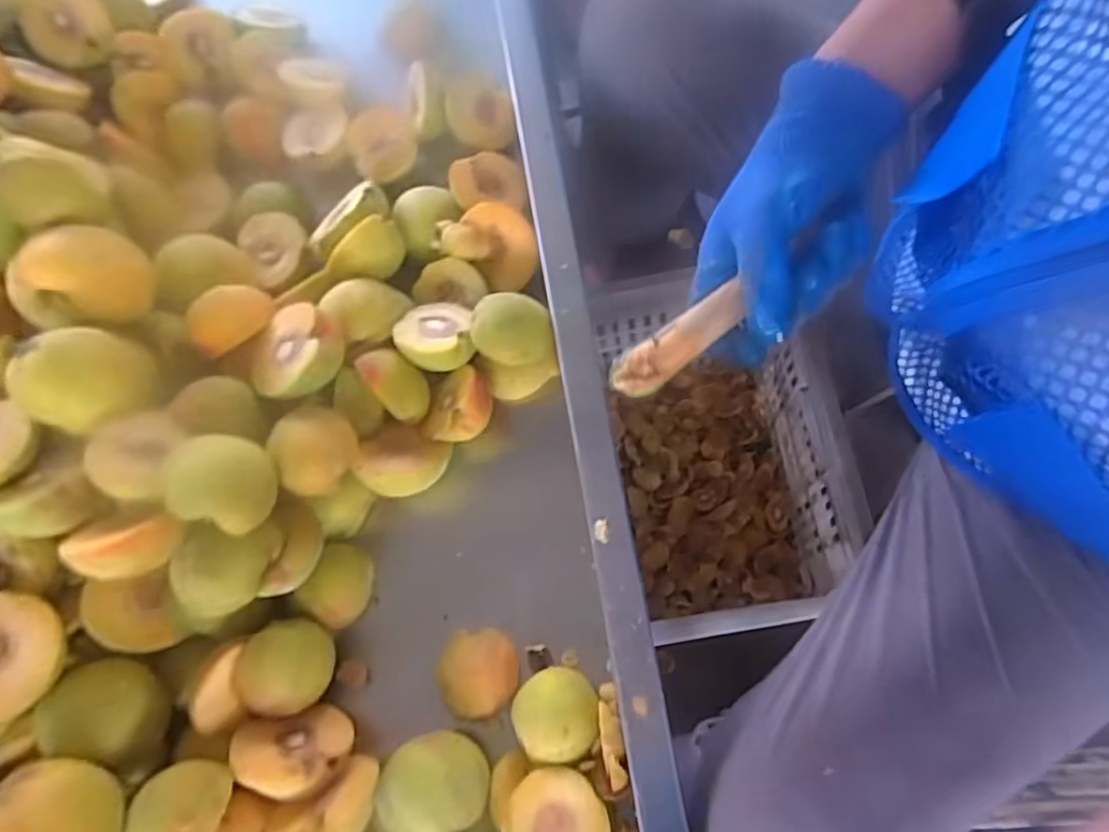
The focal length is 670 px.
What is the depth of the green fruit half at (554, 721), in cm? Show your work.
Edge pixels: (555, 665), (555, 765)
Real size ~ 6.4 cm
Size in the image = 765 - 665 = 100 px
Distance from the camera = focal length * real size / size in the image = 670 * 6.4 / 100 = 42.9 cm
